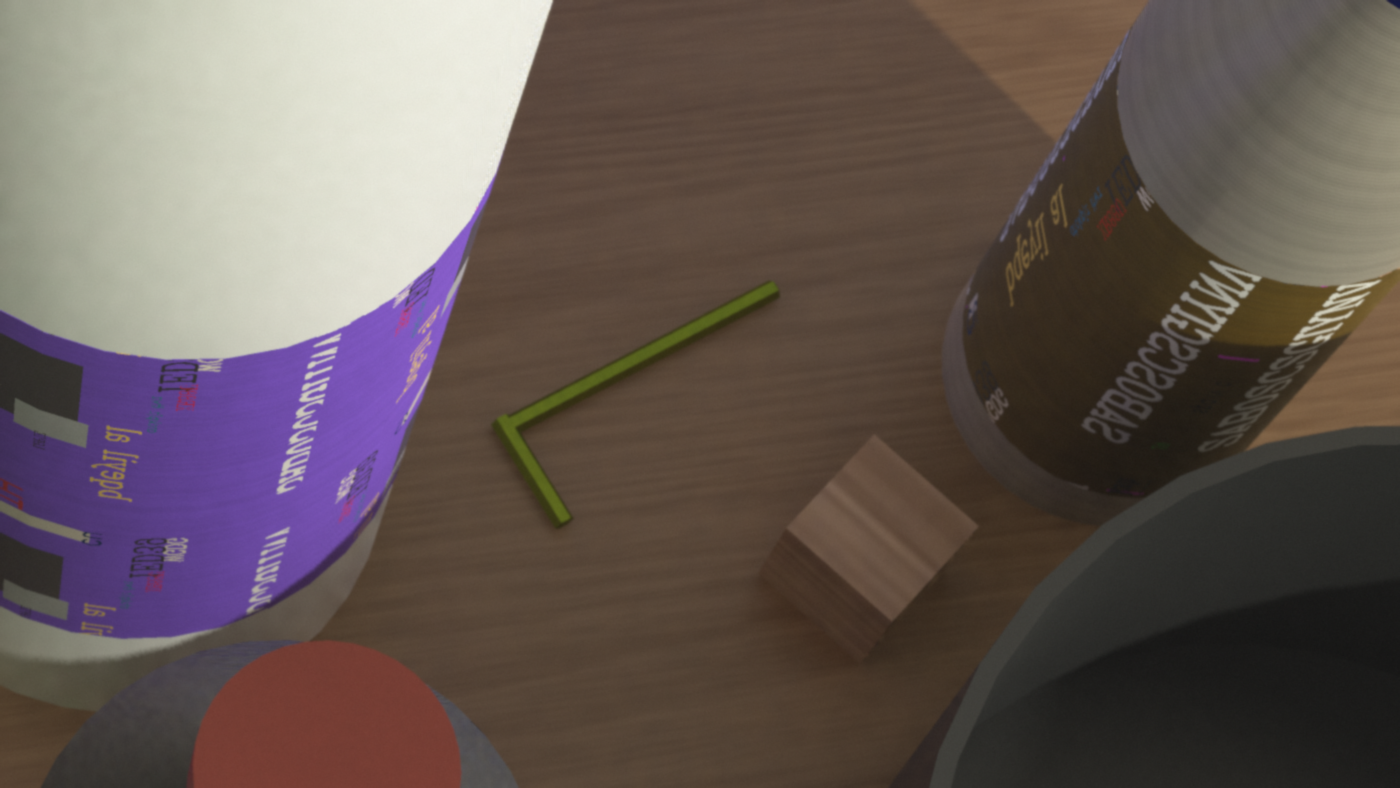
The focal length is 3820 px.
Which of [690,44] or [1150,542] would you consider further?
[690,44]

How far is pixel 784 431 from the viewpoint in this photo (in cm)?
66.0

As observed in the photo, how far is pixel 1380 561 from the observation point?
61.7 cm

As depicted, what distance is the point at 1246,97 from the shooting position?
541 millimetres

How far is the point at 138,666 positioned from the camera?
0.597 m

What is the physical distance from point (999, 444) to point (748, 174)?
68mm

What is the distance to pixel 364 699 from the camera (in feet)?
1.411

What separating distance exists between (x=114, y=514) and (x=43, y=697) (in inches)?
3.69

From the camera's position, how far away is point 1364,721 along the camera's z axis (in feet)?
2.145

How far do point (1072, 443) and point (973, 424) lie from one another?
0.089 feet

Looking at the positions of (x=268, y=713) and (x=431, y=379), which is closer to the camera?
(x=268, y=713)

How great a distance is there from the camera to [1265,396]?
2.009 ft

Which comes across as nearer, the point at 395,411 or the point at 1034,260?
the point at 395,411

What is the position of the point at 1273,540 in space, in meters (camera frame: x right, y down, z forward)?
(0.091, 0.023, 0.606)

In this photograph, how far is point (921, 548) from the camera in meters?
0.632

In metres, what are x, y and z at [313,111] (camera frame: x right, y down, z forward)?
(-0.042, -0.031, 0.417)

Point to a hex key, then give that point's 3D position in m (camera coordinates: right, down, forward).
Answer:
[604, 380], at (-0.016, -0.002, 0.654)
